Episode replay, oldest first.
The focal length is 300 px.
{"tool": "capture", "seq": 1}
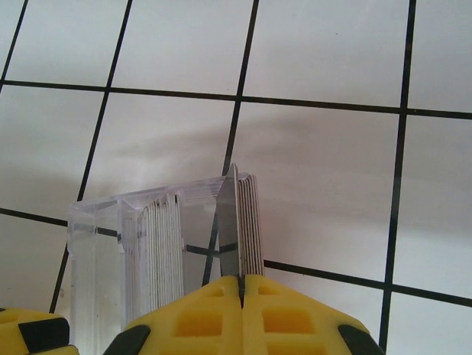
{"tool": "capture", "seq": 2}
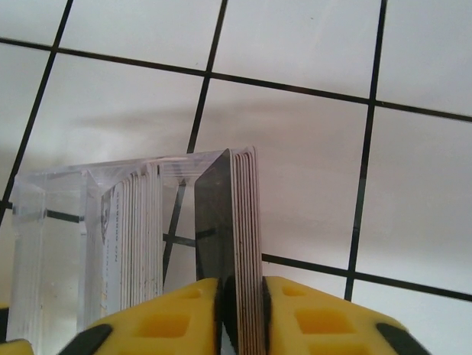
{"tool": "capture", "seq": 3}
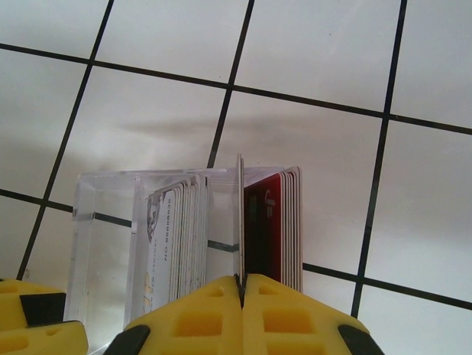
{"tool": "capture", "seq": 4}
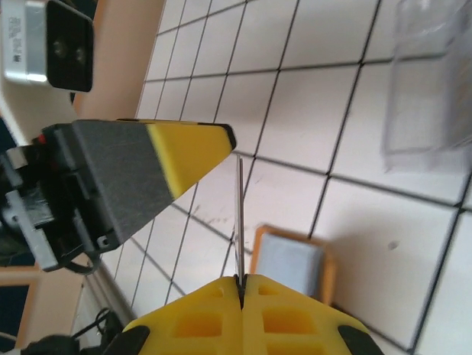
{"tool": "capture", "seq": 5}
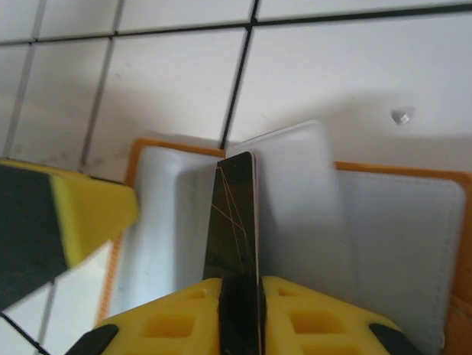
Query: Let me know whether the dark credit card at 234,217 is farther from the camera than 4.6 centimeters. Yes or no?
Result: yes
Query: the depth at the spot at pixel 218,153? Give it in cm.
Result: roughly 13.7 centimeters
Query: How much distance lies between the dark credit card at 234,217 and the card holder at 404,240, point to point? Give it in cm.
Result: roughly 5.7 centimeters
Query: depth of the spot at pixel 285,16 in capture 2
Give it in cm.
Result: roughly 19.1 centimeters
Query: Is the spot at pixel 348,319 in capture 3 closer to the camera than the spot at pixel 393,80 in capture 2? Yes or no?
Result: yes
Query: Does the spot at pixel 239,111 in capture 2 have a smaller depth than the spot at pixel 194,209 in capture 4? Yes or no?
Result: yes
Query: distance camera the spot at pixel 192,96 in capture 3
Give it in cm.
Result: roughly 19.8 centimeters
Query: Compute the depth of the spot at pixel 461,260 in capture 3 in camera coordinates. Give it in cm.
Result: roughly 16.8 centimeters
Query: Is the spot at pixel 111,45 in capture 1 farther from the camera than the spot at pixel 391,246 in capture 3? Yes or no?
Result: yes
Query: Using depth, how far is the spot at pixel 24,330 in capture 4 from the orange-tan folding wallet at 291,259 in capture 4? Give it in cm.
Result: roughly 72.4 centimeters
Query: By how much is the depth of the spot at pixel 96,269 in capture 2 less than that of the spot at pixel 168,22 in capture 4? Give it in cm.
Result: 44.4 centimeters
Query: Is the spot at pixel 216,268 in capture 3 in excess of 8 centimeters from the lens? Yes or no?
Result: yes
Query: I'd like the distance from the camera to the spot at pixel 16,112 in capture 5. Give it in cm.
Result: roughly 23.8 centimeters
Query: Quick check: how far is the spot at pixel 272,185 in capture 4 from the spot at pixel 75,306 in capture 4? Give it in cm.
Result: roughly 67.9 centimeters
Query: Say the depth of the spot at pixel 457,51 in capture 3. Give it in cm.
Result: roughly 19.0 centimeters
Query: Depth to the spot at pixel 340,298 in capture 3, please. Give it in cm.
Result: roughly 16.9 centimeters
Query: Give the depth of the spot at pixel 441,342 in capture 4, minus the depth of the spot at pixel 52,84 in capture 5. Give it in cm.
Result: -3.5 centimeters
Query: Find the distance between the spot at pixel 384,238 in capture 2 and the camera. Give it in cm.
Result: roughly 16.4 centimeters
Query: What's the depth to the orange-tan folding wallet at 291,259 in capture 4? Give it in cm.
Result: roughly 26.7 centimeters
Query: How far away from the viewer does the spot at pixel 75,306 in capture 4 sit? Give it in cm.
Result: roughly 73.3 centimeters
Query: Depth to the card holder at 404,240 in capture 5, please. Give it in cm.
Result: roughly 9.8 centimeters
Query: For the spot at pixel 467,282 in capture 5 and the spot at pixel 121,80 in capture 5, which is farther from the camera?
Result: the spot at pixel 121,80 in capture 5
